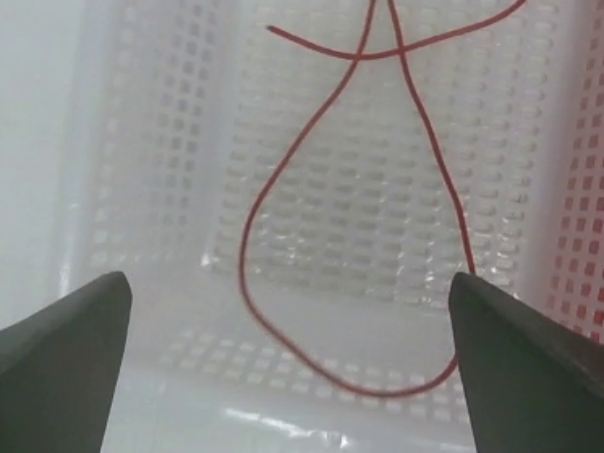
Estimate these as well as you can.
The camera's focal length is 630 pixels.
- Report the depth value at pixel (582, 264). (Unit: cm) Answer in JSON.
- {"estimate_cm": 31.0}
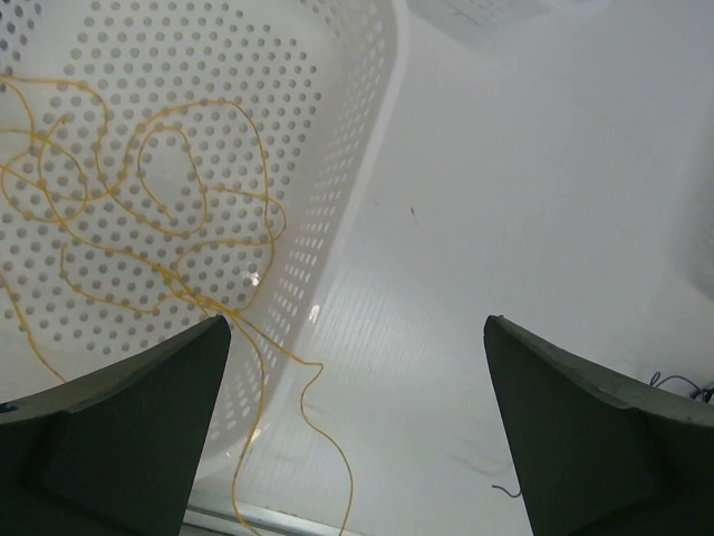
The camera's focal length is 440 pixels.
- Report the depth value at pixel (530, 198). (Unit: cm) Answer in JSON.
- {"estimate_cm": 40.5}
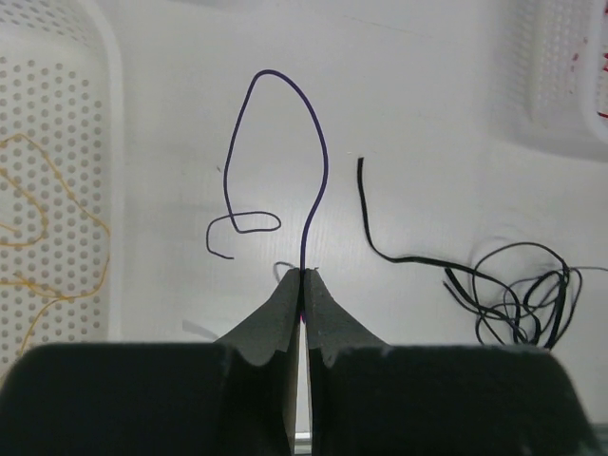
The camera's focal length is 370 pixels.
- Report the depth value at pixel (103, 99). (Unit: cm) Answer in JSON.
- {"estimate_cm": 33.4}
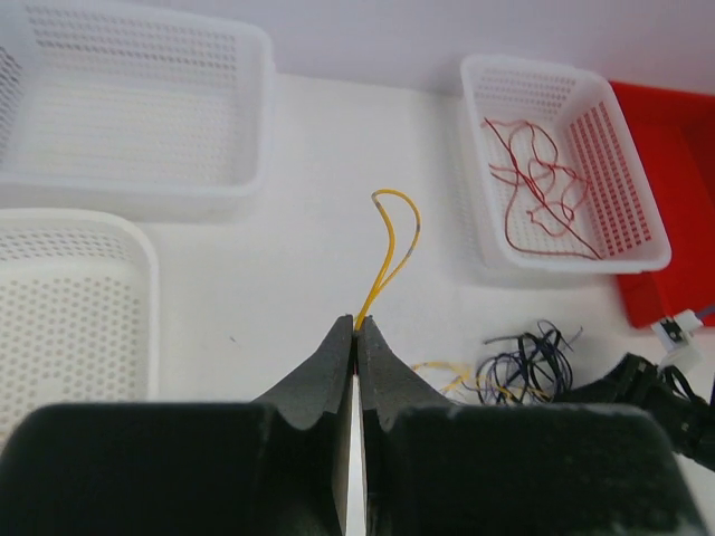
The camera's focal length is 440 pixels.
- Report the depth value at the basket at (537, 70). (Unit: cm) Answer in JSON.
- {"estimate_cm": 67.6}
